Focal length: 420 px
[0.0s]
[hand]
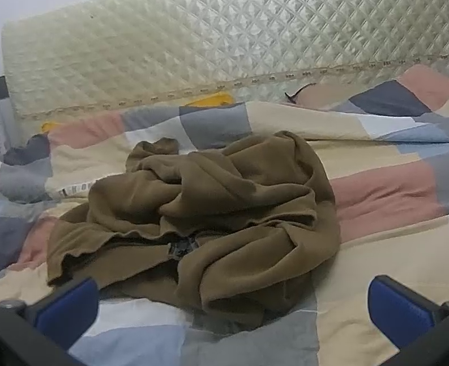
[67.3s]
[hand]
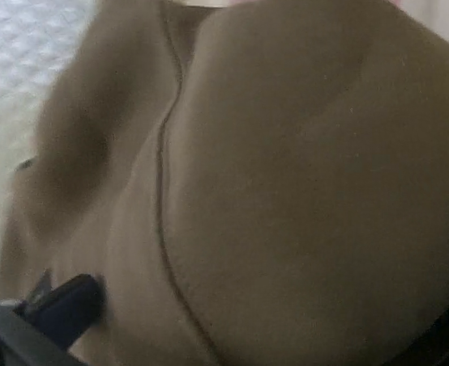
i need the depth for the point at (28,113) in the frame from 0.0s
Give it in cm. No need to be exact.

140

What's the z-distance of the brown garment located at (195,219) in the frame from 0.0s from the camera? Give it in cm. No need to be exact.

58

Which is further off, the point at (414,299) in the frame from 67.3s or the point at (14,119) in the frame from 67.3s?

point at (14,119) in the frame from 67.3s

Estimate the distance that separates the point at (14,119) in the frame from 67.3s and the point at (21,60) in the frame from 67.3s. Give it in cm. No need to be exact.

14

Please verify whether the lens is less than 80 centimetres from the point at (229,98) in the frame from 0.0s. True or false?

False.

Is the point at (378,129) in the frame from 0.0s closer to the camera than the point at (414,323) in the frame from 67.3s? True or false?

False.

